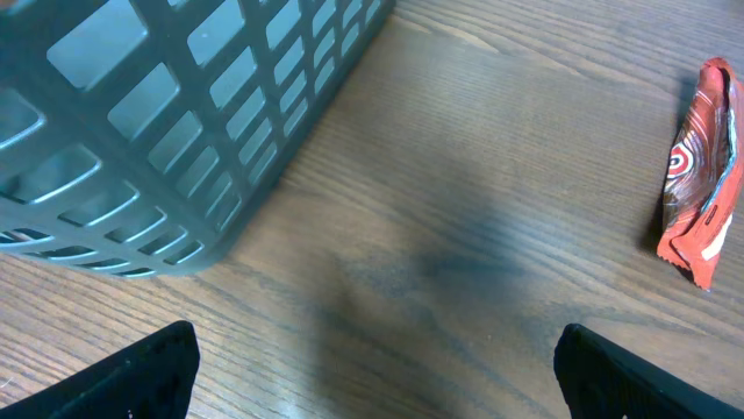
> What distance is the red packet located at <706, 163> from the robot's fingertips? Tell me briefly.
Straight-line range from the fingertips to the red packet located at <706, 163>: 26.6 centimeters.
